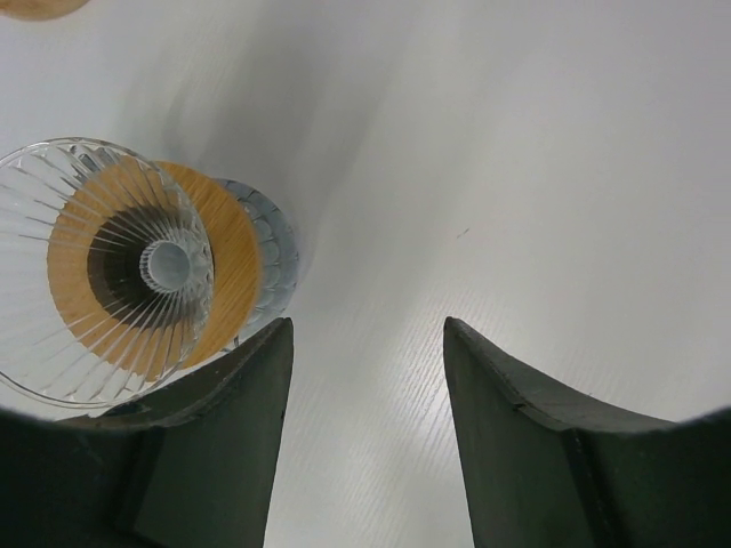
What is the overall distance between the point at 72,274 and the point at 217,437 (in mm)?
174

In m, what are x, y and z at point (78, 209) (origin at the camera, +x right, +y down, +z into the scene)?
(-0.130, -0.030, 0.197)

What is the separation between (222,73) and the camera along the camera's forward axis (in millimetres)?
307

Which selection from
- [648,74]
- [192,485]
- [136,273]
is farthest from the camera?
[648,74]

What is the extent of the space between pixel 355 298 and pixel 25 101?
269mm

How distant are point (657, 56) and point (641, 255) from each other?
13.7 cm

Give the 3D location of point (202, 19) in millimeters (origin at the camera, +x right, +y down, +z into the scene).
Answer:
(-116, -178, 306)

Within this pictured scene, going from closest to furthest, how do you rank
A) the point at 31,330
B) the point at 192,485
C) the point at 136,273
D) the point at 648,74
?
1. the point at 192,485
2. the point at 31,330
3. the point at 136,273
4. the point at 648,74

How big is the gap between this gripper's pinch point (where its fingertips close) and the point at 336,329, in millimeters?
167

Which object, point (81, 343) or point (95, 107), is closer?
point (81, 343)

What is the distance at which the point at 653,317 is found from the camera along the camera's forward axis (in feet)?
1.022

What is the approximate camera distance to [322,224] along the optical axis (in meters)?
0.311

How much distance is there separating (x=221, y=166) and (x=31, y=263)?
5.74 inches

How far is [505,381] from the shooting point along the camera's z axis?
0.090 meters

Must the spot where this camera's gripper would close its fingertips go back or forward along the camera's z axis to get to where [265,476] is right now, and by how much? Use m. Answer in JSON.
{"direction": "back", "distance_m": 0.038}

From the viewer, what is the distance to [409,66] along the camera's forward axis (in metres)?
0.306

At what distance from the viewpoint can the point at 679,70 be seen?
0.304 metres

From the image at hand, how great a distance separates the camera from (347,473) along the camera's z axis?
0.319 meters

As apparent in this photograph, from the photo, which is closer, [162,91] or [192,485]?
[192,485]

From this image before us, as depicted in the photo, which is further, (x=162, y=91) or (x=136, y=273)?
(x=162, y=91)

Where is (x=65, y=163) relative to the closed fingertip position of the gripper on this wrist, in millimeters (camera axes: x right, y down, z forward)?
(-114, -60, 18)

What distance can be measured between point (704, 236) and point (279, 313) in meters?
0.301

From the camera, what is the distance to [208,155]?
30.9 cm

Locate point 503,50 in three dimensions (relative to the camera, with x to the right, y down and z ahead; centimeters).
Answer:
(9.1, -15.6, 30.5)

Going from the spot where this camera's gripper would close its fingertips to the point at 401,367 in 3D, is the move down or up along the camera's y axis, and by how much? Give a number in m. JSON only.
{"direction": "down", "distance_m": 0.046}

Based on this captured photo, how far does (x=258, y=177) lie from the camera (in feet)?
1.016

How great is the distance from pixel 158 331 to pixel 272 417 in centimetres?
11.7
